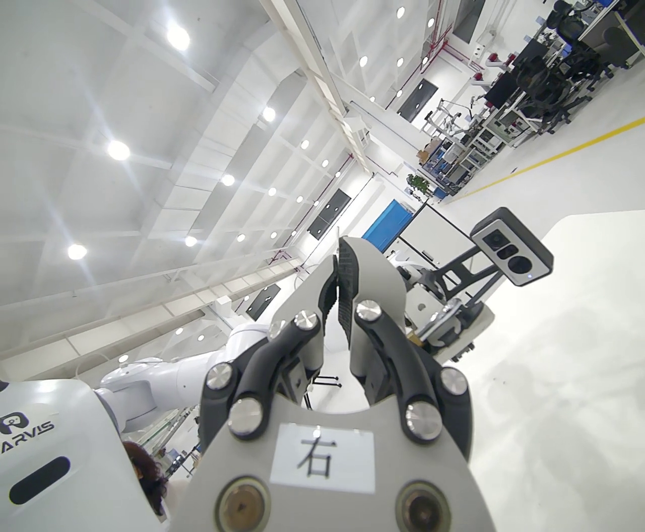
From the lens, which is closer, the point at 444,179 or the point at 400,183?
the point at 444,179

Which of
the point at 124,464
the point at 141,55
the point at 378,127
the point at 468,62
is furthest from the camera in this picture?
the point at 468,62

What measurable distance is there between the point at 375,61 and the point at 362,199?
3.011m

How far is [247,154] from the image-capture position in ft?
13.517

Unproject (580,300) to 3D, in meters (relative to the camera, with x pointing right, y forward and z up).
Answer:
(0.373, 0.344, -0.067)

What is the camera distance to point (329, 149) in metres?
6.205

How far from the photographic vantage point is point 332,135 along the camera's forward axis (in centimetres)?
582.5

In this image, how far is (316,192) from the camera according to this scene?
685.6 centimetres

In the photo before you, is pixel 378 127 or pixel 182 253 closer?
pixel 182 253

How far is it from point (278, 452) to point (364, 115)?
5953mm

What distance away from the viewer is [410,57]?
5.537 metres

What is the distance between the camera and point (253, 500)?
0.158 feet

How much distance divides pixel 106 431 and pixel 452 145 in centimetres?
668.9

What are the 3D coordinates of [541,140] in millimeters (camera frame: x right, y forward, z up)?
(3269, 3600, 1777)

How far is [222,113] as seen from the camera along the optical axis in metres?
3.068

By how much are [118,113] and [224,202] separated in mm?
2186

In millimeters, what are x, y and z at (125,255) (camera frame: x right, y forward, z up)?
(-3095, 3474, 4)

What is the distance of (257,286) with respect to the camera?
21.934 ft

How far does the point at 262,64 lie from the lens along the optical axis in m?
2.990

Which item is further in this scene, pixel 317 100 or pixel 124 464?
pixel 317 100

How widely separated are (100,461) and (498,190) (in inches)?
194.68

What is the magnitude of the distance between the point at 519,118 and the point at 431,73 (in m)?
3.200

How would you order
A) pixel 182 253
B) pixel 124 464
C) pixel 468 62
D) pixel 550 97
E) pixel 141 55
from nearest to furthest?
pixel 124 464 < pixel 141 55 < pixel 550 97 < pixel 182 253 < pixel 468 62
